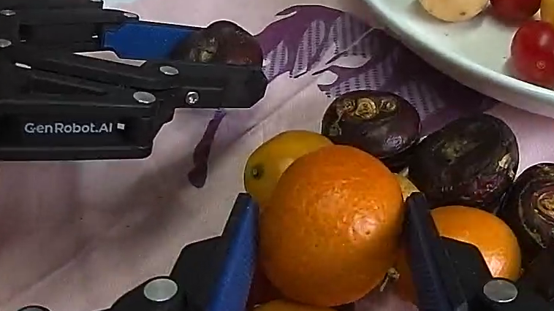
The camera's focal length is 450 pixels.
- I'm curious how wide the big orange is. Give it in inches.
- approximately 1.4 in
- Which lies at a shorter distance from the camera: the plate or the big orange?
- the big orange
